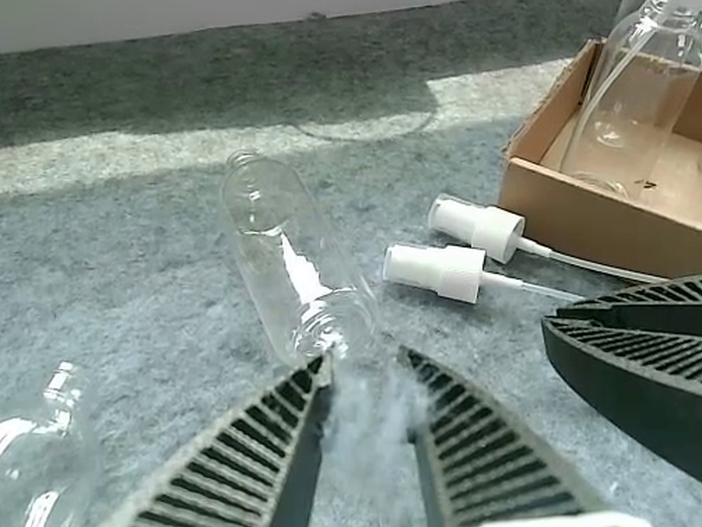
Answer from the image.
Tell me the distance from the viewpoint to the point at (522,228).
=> 28.7 cm
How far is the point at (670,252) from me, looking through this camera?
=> 26.0 cm
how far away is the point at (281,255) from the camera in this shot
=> 28.5 cm
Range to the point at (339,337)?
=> 25.3 cm
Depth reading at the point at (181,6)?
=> 41.9 cm
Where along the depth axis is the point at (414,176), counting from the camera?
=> 33.2 cm
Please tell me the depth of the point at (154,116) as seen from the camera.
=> 35.8 cm
